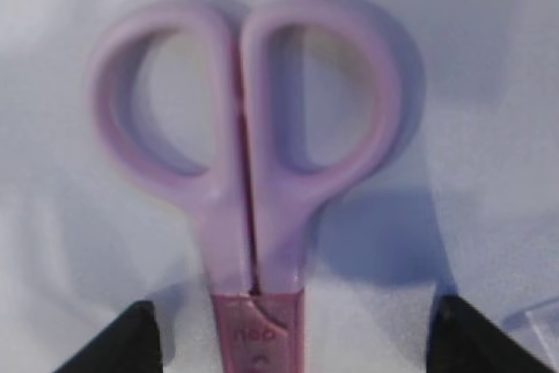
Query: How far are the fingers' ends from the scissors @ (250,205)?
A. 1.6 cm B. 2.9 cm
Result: B
